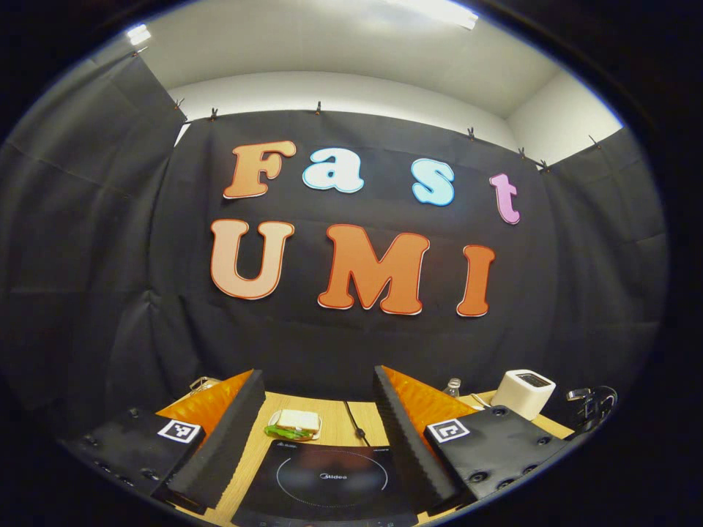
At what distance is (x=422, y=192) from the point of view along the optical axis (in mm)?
802

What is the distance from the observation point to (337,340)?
2.422 ft

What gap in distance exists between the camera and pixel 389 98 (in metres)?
1.46

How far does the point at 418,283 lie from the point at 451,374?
0.41 metres

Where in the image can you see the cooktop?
(328, 479)

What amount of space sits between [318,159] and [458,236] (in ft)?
2.00

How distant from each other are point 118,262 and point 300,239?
64.0 centimetres

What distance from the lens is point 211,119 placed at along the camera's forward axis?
828 mm

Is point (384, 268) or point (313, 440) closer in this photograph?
point (313, 440)

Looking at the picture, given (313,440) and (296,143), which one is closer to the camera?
(313,440)

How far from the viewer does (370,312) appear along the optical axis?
74.4 centimetres

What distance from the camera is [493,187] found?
806 mm

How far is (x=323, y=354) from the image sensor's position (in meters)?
0.73

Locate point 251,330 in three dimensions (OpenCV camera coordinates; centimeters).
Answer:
(-33.8, 26.7, 72.5)

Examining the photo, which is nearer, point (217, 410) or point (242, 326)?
point (217, 410)

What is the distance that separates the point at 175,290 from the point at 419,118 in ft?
6.55

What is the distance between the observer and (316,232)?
763 millimetres

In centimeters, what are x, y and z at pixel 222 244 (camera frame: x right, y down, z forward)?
(-44.7, -7.9, 72.8)
